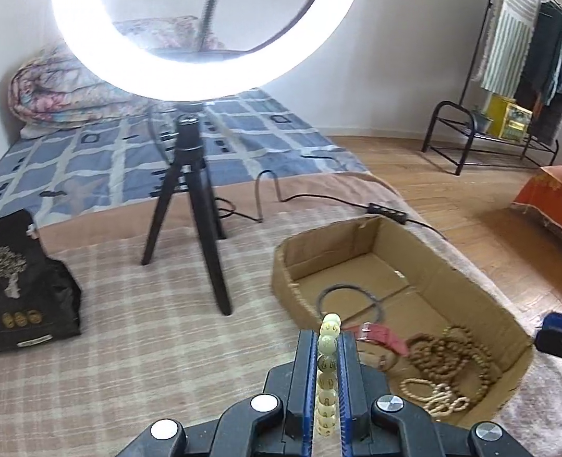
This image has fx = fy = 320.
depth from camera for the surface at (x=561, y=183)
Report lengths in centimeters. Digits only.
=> 109.9
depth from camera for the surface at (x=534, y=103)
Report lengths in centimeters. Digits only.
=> 169.2
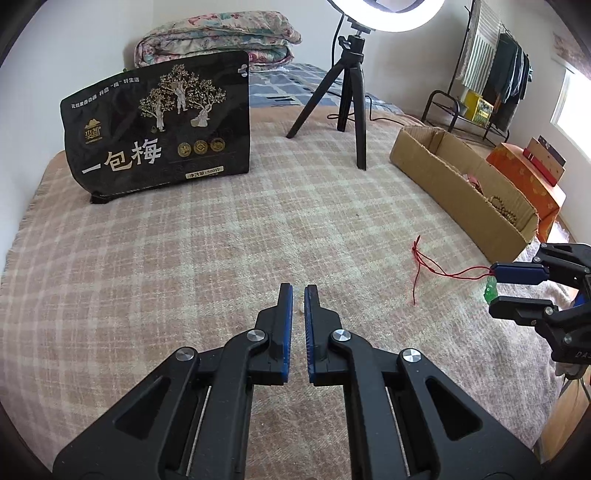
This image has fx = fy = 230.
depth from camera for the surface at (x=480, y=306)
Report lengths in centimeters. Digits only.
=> 17.8
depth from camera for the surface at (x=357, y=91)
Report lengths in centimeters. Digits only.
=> 27.0
